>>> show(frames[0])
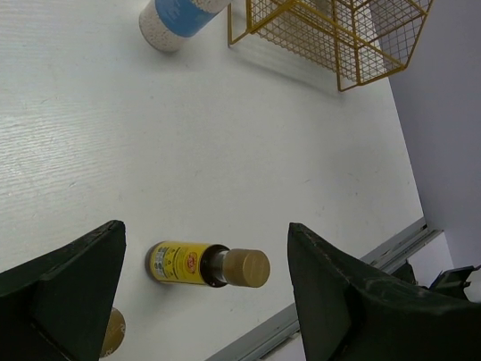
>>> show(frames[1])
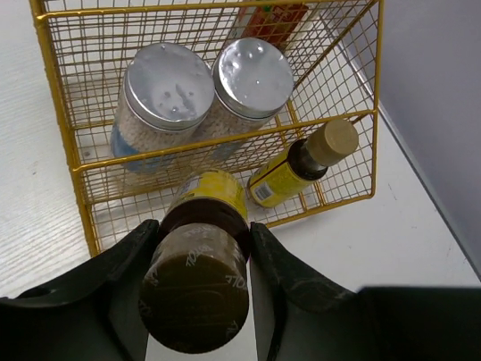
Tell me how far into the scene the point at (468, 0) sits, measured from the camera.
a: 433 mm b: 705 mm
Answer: a: 433 mm
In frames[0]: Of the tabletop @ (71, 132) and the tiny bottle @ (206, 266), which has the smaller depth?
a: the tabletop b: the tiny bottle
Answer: b: the tiny bottle
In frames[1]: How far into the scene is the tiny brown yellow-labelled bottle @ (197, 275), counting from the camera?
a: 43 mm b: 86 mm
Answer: b: 86 mm
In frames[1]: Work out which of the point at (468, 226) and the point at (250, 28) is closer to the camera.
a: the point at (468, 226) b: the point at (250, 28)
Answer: b: the point at (250, 28)
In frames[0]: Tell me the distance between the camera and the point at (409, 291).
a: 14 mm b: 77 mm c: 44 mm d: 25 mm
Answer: b: 77 mm
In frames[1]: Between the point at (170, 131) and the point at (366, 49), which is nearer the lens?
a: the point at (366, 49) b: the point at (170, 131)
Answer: b: the point at (170, 131)
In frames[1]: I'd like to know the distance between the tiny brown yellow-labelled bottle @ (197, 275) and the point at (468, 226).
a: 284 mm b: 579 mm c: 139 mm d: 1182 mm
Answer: b: 579 mm
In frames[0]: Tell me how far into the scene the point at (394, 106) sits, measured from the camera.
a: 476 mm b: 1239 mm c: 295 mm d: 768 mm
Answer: d: 768 mm
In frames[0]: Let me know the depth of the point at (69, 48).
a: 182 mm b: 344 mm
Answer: b: 344 mm
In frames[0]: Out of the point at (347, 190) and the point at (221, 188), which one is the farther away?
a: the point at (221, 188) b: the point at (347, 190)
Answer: b: the point at (347, 190)
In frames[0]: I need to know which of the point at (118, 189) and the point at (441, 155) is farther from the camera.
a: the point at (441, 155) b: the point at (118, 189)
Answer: a: the point at (441, 155)
